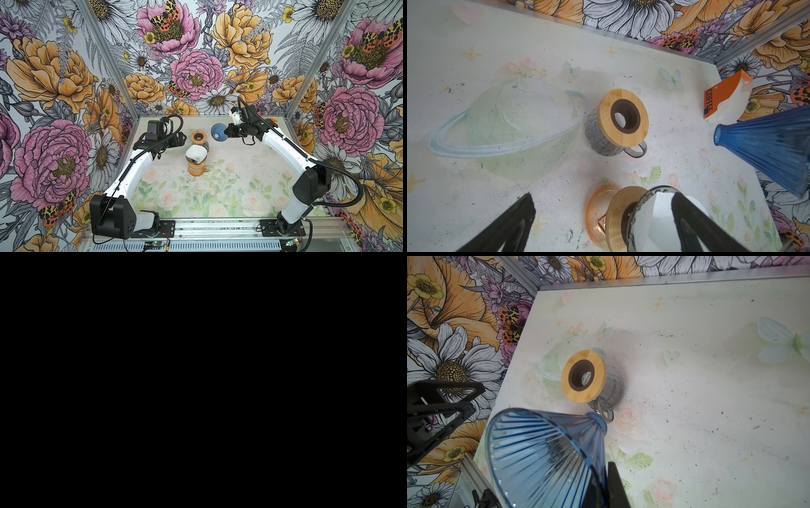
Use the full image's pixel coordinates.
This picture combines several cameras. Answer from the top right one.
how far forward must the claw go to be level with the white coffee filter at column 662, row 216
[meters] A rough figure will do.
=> 0.03 meters
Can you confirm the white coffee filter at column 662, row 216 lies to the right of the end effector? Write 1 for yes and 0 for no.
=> 1
